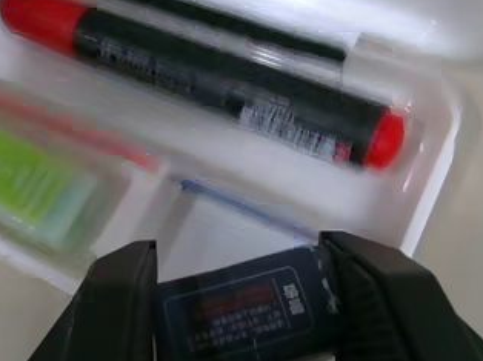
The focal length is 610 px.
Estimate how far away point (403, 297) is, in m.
0.07
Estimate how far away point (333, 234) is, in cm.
10.0
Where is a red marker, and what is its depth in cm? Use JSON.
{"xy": [343, 128], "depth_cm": 15.0}
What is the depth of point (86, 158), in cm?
17.1
